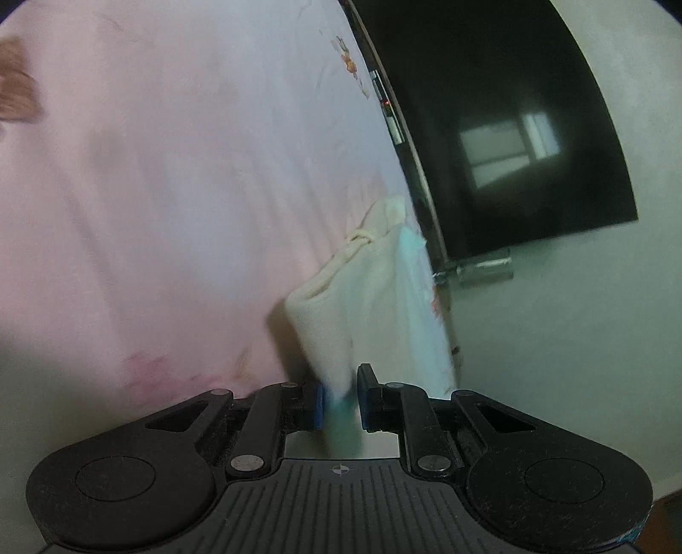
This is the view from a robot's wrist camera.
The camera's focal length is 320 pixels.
How far away from the viewer does point column 557, row 142 sit, in centimetres?
67.3 cm

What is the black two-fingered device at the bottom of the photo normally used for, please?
Gripping and picking up objects

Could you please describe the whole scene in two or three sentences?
A black gripper reaches in from the bottom of a tilted view, with a pale piece of fabric lying between and beyond its fingers. The fabric rests on a light pink sheet with a printed pattern. In the background, a large dark glossy screen stands in front of a pale wall.

please estimate depth for the pink floral bedsheet located at column 149, row 191
Report lengths in centimetres.
6.3 cm

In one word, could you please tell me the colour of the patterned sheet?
Pink

am i right that point column 249, row 228 is further from camera than the dark television located at column 489, row 106
(Y/N)
N

Checking: how far is point column 144, row 173 from my camera right now, in centimetres?
6.2 cm

